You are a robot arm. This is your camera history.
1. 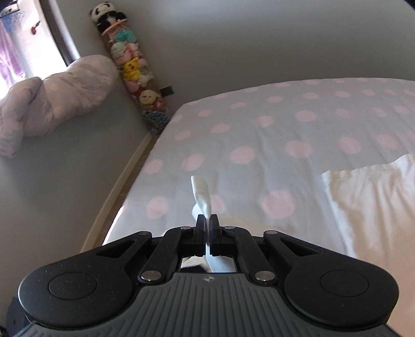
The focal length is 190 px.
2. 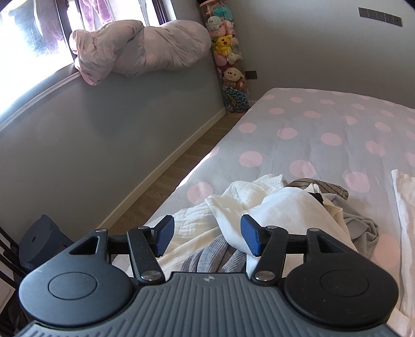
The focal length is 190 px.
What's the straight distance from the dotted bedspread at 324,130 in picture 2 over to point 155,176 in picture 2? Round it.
Approx. 43 in
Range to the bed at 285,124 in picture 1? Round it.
Approx. 22 in
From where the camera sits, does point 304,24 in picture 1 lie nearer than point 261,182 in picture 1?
No
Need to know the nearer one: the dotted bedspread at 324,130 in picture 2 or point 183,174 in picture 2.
The dotted bedspread at 324,130 in picture 2
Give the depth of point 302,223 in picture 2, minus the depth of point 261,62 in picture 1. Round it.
-45 in
